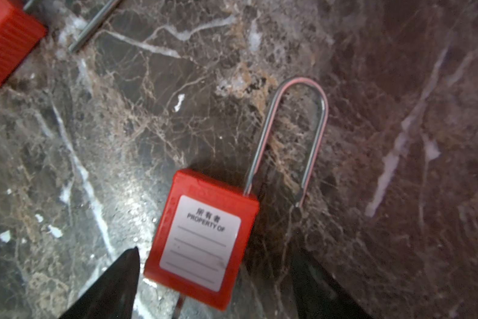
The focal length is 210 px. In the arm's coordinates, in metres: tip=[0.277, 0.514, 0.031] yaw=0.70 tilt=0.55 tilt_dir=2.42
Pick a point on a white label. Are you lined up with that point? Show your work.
White label: at (204, 228)
Going straight down, the gripper lands at: (211, 259)
Error right in the image ≈ -0.003 m
Error up in the image ≈ 0.015 m
Image right, in the arm's axes = (cos(yaw), sin(yaw)) = (cos(0.70), sin(0.70)) = (0.765, 0.644)
Image up, in the arm's axes = (-sin(yaw), cos(yaw)) = (-0.644, 0.765)
Move = error right * image right + error up * image up = -0.003 * (0.765, 0.644) + 0.015 * (-0.644, 0.765) = (-0.012, 0.010) m
New position = tip + move = (0.277, 0.514) + (-0.012, 0.010) = (0.265, 0.524) m
Distance to move = sqrt((-0.012)^2 + 0.010^2) = 0.016 m
Lined up (within 0.02 m)? 0.016 < 0.02, so yes
